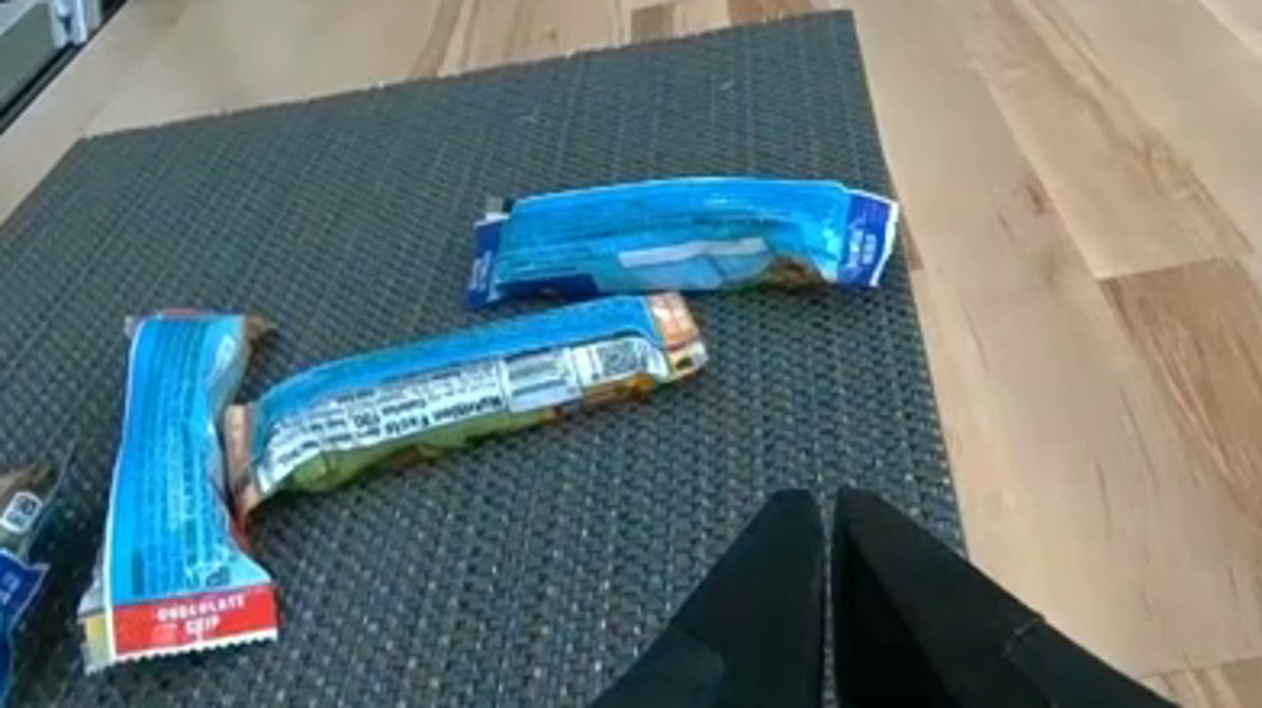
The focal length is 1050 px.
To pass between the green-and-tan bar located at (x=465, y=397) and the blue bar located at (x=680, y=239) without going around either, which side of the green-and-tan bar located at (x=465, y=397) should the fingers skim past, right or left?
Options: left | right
right

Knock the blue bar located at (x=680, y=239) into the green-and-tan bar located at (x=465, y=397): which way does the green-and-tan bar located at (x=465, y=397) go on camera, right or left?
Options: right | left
left

